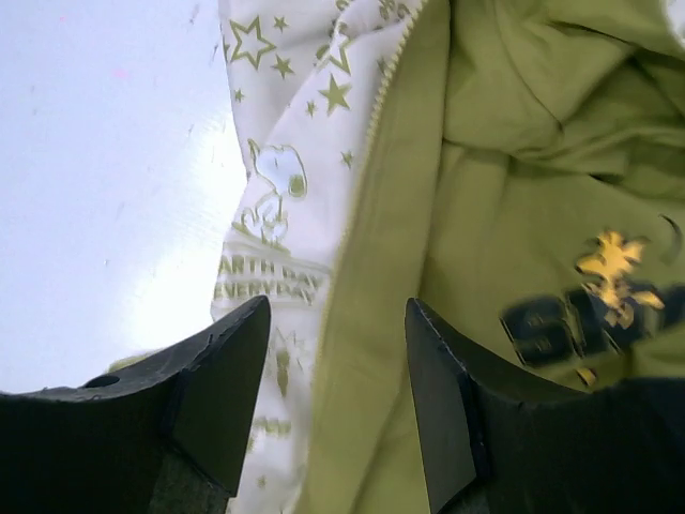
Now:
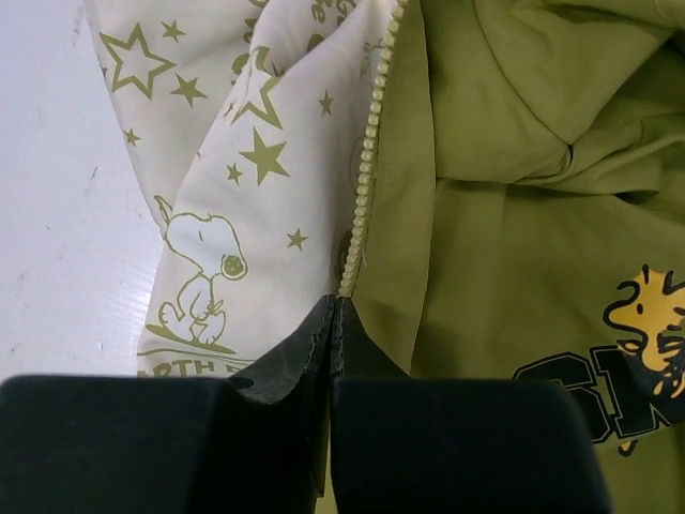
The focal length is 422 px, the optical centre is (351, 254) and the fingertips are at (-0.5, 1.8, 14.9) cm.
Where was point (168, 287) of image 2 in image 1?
[250, 199]
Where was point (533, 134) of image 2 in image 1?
[532, 110]
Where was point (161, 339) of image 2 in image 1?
[240, 234]
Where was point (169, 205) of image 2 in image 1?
[258, 147]
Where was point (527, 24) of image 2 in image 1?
[534, 33]
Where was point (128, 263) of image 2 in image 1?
[223, 190]
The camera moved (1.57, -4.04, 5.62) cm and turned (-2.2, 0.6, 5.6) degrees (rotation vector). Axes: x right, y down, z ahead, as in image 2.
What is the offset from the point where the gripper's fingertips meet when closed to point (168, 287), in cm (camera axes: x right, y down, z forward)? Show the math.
Match in image 1: (250, 199)
Lens distortion: small
With the camera's turn undone = (250, 199) rotated by (2.2, -0.6, -5.6) degrees = (239, 193)
Parallax in y = 193 - 287 = -94 px
Pixels from centre = 193 - 254 = -61 px
Depth = (focal length * move down - pixels from centre * move ahead) / parallax = (422 * (-4.04) - (-61) * 5.62) / (-94) = (-1704.88 - (-342.82)) / (-94) = -1362.06 / (-94) = 14.5 cm
Right of the camera = (x - centre x) * depth / focal length = (168 - 351) * 14.5 / 422 = -6.3 cm
Down from the camera = (y - centre y) * depth / focal length = (287 - 254) * 14.5 / 422 = 1.1 cm
From the fingertips = (right, down, depth) - fingertips = (-6.3, 1.1, 14.5) - (-0.5, 1.8, 14.9) = (-5.8, -0.7, -0.4) cm
Would the fingertips close on that exact spot? no
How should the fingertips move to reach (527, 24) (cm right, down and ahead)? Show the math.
Match in image 1: (534, 33)
Lens distortion: too large to triangulate
Depth ≈ 13.8 cm
Right of the camera = (x - centre x) * depth / focal length = (527 - 351) * 13.8 / 422 = 5.8 cm
Down from the camera = (y - centre y) * depth / focal length = (24 - 254) * 13.8 / 422 = -7.5 cm
From the fingertips = (right, down, depth) - fingertips = (5.8, -7.5, 13.8) - (-0.5, 1.8, 14.9) = (6.3, -9.3, -1.1) cm
Would the fingertips close on that exact spot? no
